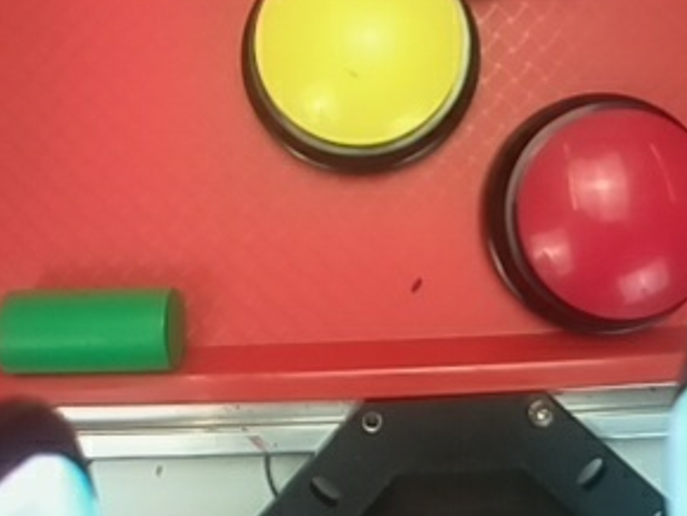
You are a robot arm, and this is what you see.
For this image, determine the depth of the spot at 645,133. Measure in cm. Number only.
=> 25.0
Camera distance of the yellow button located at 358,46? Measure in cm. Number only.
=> 25.3
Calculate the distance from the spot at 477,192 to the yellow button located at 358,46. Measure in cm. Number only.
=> 7.3
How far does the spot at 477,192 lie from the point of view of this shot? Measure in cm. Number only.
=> 28.8
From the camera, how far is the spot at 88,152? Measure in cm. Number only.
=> 29.4
